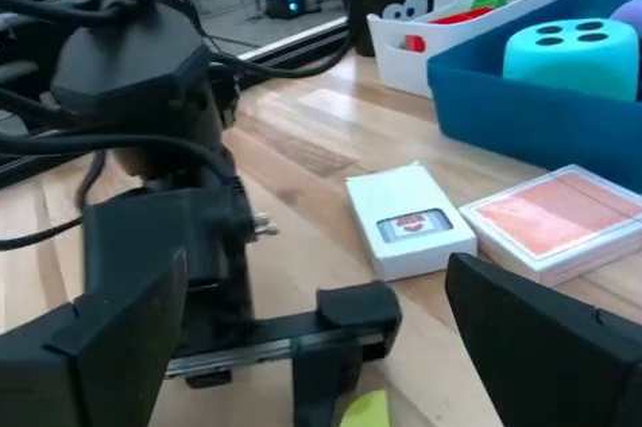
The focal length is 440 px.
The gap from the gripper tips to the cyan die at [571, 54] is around 28.5 cm.
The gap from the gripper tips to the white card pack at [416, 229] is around 17.9 cm.
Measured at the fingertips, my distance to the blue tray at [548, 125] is 27.1 cm.
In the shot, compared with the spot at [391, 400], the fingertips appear higher.
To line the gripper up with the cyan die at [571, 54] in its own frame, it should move 18.7 cm to the right and 4.0 cm up.
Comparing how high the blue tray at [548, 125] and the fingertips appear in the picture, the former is higher.
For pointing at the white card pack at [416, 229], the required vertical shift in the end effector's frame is down.
